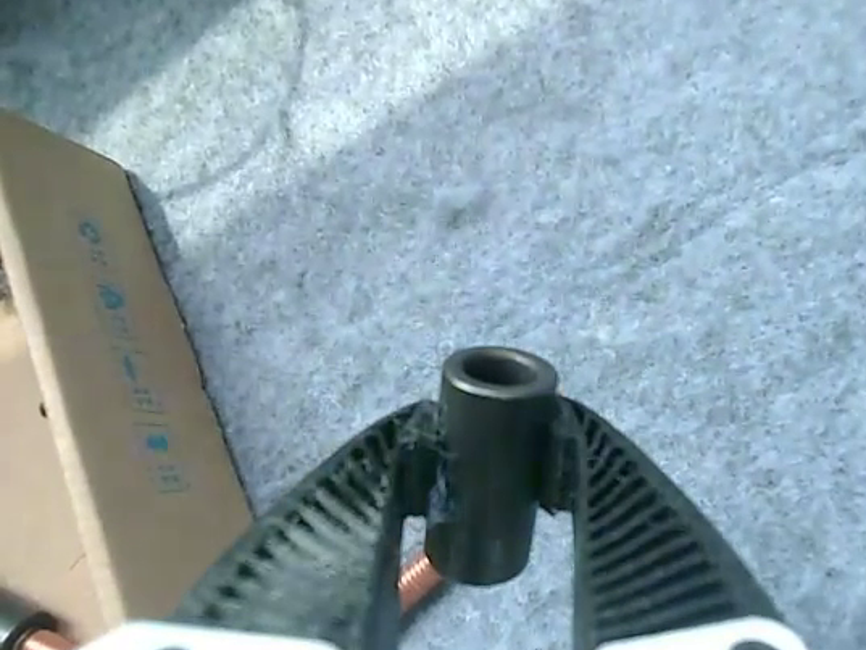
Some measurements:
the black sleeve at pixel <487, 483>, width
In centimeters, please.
1.7 centimeters.
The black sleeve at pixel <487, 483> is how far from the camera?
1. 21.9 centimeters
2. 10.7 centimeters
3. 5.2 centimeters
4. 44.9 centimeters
2
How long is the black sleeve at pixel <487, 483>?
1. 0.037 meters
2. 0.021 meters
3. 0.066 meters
1
